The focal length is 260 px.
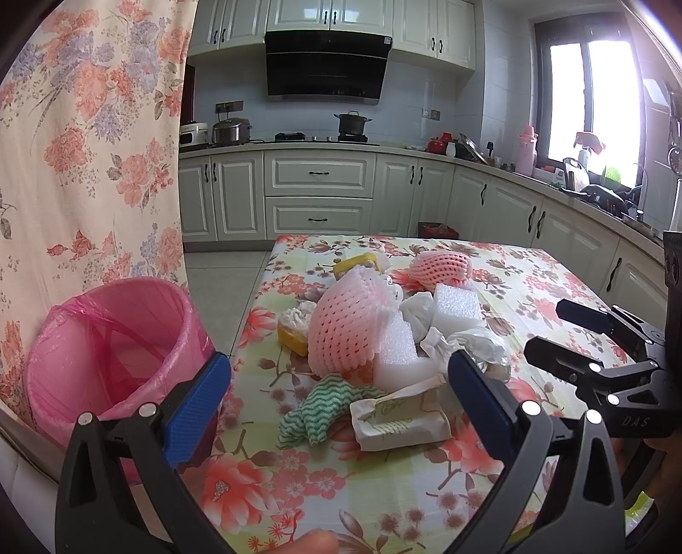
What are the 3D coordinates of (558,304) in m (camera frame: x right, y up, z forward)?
(0.196, -0.021, 0.174)

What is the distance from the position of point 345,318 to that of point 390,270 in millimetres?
283

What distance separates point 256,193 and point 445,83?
1.911 m

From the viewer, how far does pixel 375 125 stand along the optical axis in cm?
190.6

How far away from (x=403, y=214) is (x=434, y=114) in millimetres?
1069

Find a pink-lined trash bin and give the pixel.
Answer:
(115, 344)

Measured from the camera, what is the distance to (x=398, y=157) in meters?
1.588

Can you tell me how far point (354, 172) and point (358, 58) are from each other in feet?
3.127

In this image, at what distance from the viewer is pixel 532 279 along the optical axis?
1.587 feet

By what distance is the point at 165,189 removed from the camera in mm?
513

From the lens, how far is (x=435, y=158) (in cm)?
158.3

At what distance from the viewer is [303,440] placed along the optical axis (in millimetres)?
203

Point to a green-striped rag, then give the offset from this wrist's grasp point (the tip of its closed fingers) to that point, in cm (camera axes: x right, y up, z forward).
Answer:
(318, 409), offset (-1.7, -7.3, 7.2)

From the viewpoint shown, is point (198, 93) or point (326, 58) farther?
point (198, 93)

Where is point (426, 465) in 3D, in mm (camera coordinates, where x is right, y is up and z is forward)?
(77, -163, 181)

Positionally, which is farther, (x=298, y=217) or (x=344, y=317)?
(x=298, y=217)

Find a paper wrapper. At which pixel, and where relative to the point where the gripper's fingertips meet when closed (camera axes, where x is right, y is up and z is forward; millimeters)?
(401, 419), offset (54, -85, 69)

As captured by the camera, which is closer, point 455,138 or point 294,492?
point 294,492

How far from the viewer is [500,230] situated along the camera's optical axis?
119.9cm

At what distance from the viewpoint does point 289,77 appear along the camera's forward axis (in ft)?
5.048
